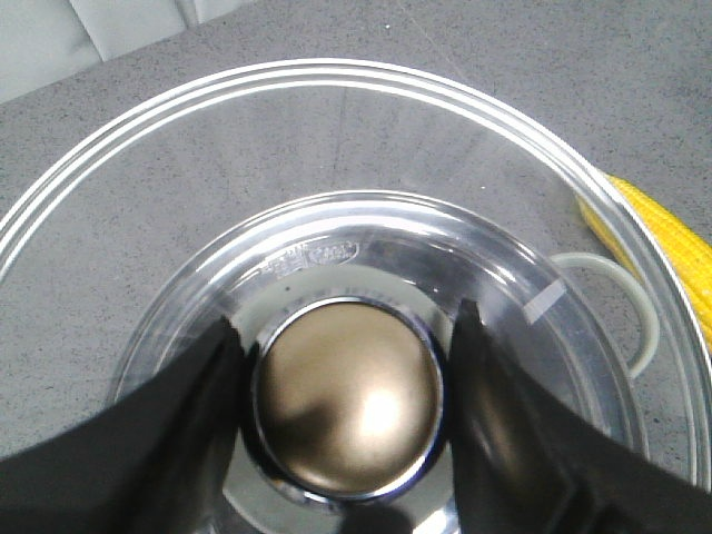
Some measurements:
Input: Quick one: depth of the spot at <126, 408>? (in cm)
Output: 7.9 cm
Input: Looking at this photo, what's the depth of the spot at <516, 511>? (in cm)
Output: 8.2 cm
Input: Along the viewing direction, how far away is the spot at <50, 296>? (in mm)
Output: 408 mm
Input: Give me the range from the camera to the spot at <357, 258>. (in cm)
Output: 15.8 cm
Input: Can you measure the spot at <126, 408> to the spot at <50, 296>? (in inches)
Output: 15.1 in
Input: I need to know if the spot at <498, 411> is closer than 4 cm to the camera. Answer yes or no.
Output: no
